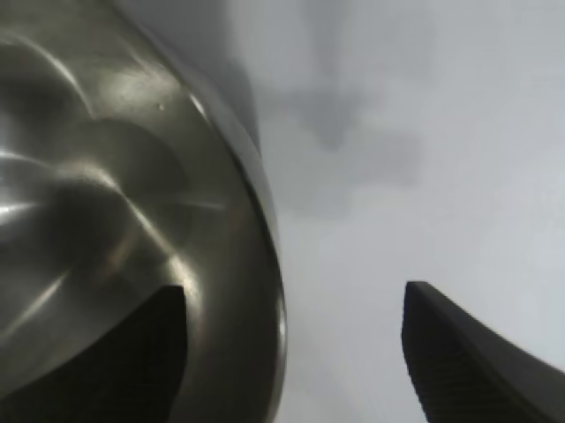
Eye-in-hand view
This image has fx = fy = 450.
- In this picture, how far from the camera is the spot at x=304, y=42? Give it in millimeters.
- 178 mm, roughly.
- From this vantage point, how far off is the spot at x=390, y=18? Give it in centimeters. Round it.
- The spot at x=390, y=18 sits about 17 cm away.
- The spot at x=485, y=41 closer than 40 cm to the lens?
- yes
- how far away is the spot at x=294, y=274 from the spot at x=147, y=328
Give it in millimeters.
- Straight line: 112 mm.
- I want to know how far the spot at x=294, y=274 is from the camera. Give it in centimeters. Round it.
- Somewhere near 20 cm.
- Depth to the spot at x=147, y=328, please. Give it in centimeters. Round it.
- About 9 cm.
